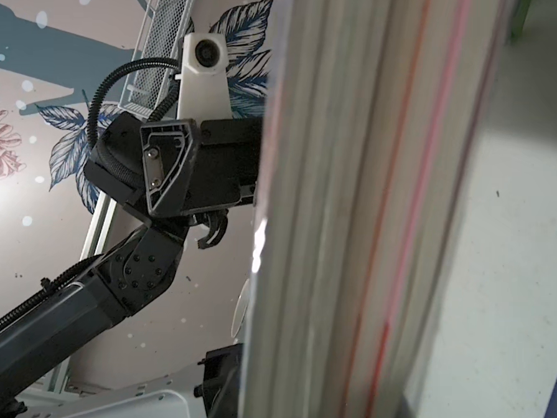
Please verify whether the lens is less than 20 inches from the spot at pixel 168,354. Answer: no
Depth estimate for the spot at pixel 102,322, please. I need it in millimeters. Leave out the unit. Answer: 427
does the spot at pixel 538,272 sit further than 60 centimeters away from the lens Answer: no
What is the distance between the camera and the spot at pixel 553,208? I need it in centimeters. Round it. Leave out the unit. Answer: 25
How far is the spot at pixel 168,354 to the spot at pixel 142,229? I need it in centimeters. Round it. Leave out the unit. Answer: 47
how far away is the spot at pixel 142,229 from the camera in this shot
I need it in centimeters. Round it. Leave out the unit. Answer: 42
